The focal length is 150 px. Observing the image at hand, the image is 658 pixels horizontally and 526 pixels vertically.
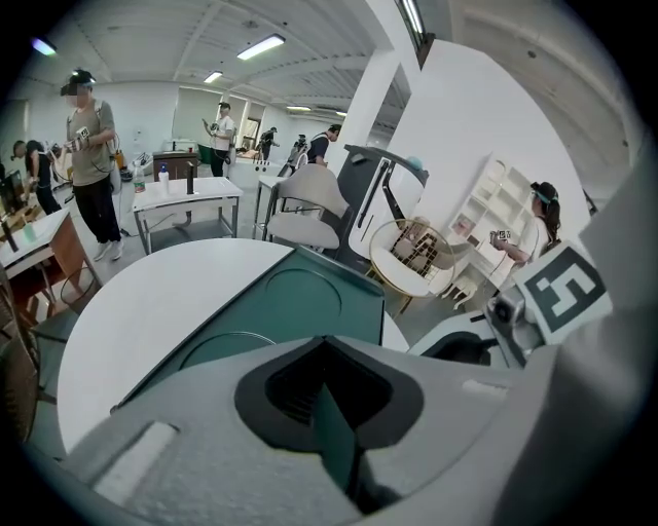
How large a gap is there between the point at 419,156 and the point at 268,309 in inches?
106.50

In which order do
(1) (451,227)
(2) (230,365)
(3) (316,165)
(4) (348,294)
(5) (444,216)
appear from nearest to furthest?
(2) (230,365), (4) (348,294), (3) (316,165), (1) (451,227), (5) (444,216)

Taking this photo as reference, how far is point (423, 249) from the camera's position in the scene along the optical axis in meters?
1.026

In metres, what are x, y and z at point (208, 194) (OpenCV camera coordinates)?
(-0.749, -0.428, 0.821)

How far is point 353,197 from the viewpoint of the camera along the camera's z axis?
119.8cm

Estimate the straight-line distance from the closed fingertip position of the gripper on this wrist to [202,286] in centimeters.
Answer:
21.0

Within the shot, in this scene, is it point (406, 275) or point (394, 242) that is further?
point (394, 242)

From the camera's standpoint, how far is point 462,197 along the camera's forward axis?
1.621 m

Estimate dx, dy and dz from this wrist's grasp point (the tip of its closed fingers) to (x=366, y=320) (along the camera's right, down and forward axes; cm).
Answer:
(3.9, 1.3, 5.4)

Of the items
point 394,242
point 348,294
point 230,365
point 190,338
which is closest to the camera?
point 230,365

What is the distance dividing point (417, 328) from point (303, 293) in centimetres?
147.3

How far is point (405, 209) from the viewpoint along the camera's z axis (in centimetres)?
108.2

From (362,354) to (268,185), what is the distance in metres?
1.602

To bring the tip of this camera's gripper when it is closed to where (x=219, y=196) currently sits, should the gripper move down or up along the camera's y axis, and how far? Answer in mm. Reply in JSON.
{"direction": "up", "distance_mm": 484}

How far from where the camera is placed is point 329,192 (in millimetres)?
1063

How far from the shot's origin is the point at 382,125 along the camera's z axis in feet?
12.154

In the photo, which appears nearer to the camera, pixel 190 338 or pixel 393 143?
pixel 190 338

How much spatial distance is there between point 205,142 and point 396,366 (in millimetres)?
6543

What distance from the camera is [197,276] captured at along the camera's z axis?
0.669 ft

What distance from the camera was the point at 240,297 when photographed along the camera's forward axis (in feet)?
0.428

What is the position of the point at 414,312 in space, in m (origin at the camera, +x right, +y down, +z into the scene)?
(0.889, 0.514, 1.357)

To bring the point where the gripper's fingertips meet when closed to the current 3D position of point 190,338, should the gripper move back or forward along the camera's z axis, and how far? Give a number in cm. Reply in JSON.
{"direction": "back", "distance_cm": 2.5}

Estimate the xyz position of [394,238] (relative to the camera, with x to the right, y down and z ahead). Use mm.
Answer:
(583, -183, 1223)

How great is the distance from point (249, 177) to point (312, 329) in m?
4.051

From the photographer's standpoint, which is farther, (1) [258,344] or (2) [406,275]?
(2) [406,275]

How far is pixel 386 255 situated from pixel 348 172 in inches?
29.02

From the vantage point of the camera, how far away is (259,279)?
15.5 centimetres
